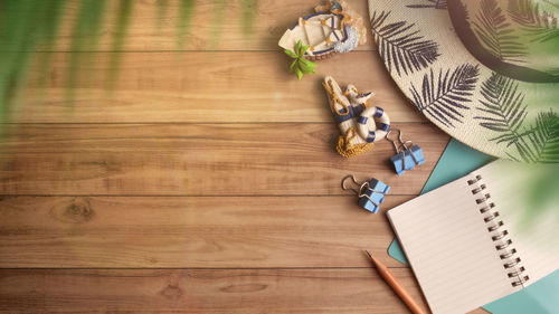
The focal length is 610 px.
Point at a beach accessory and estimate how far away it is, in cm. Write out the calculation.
Pixel: (356, 119)
Edge pixels: (330, 76), (371, 148)
Apparent span = √((371 - 330)² + (148 - 76)²) = 83 px
Real span ≈ 8.8 cm
Depth = focal length · real span / apparent span = 610 · 8.8 / 83 = 64.7 cm
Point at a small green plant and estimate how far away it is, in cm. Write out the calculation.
Pixel: (300, 60)
Edge pixels: (295, 45), (302, 77)
Apparent span = √((302 - 295)² + (77 - 45)²) = 33 px
Real span ≈ 3.5 cm
Depth = focal length · real span / apparent span = 610 · 3.5 / 33 = 64.7 cm
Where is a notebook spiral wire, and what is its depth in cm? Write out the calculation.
Pixel: (499, 234)
Edge pixels: (474, 178), (521, 284)
Apparent span = √((521 - 474)² + (284 - 178)²) = 116 px
Real span ≈ 12.3 cm
Depth = focal length · real span / apparent span = 610 · 12.3 / 116 = 64.7 cm
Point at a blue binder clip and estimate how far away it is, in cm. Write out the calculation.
Pixel: (369, 192)
Edge pixels: (342, 179), (382, 200)
Apparent span = √((382 - 342)² + (200 - 179)²) = 45 px
Real span ≈ 4.9 cm
Depth = focal length · real span / apparent span = 610 · 4.9 / 45 = 66.4 cm
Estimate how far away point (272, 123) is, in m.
0.67
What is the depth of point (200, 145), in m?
0.67
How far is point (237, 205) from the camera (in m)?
0.67
